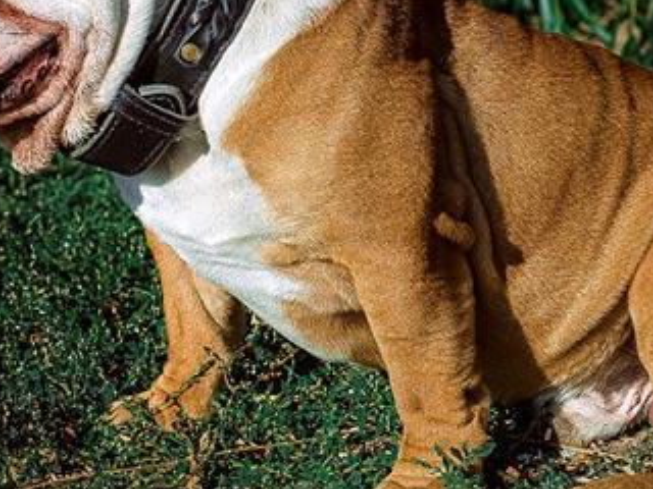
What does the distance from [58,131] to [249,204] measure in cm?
38

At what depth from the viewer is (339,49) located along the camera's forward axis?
9.96 ft

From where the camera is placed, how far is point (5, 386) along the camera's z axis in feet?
12.4

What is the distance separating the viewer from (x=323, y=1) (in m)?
3.05

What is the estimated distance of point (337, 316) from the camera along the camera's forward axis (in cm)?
330

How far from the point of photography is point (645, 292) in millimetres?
3327

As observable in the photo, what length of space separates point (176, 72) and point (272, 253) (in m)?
0.40

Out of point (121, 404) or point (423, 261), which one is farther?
point (121, 404)

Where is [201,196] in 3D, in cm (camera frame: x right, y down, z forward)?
(-24, -9, 311)

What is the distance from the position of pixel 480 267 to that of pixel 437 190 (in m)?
0.23

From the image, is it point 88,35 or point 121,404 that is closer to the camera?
point 88,35

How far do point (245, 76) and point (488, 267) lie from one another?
0.66 metres

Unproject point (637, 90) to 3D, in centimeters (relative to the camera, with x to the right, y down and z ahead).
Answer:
(66, -33, 344)

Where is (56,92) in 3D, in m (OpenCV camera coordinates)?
(-0.49, -0.28, 3.03)

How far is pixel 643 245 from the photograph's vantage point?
335 centimetres

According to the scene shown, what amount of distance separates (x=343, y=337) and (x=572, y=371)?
506 millimetres

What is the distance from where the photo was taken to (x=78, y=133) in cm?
303

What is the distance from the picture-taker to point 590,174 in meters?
3.33

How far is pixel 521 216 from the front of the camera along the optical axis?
3.30m

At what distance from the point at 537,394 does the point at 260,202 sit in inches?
33.9
